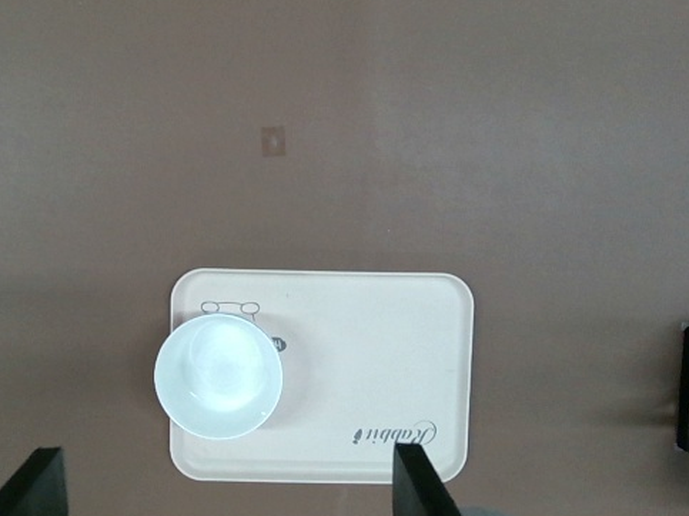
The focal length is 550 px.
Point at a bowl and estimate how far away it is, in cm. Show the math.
Pixel: (220, 377)
Opposite edges: (154, 377), (281, 377)
Apparent size = 281 − 154 = 127 px
Actual size ≈ 11.8 cm
Distance from the camera = focal length × actual size ÷ apparent size = 550 × 11.8 ÷ 127 = 51.1 cm
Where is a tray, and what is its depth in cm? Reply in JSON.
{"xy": [377, 355], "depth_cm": 56.7}
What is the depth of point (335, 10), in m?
0.549
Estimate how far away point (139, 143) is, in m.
0.557
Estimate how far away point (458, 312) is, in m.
0.563
